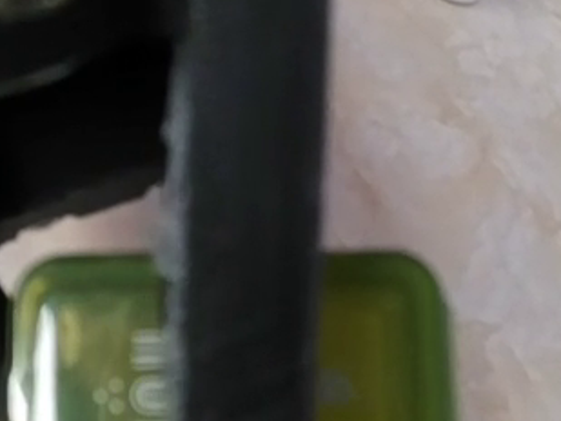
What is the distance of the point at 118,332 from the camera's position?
8.2cm

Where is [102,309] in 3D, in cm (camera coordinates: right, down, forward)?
(-1.6, 0.9, 8.3)

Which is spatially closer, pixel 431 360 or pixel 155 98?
pixel 431 360

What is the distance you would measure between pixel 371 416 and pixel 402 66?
278 millimetres

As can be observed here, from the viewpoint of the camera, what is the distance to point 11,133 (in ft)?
0.392

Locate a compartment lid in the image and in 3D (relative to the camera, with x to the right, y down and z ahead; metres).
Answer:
(378, 387), at (0.009, 0.016, 0.082)

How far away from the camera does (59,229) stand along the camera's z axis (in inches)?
10.23

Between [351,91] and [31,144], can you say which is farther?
[351,91]

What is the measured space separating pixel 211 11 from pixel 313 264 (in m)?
0.020

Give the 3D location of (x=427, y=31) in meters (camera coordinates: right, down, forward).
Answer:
(0.059, -0.071, 0.364)

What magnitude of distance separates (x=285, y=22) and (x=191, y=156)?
1.1 cm

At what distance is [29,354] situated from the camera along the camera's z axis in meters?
0.082

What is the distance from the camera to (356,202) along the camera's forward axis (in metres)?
0.305

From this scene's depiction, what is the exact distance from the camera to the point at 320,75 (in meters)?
0.064

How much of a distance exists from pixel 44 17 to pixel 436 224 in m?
0.258

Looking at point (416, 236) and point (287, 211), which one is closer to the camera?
point (287, 211)

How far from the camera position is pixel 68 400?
80mm

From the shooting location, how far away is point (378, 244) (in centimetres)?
29.9
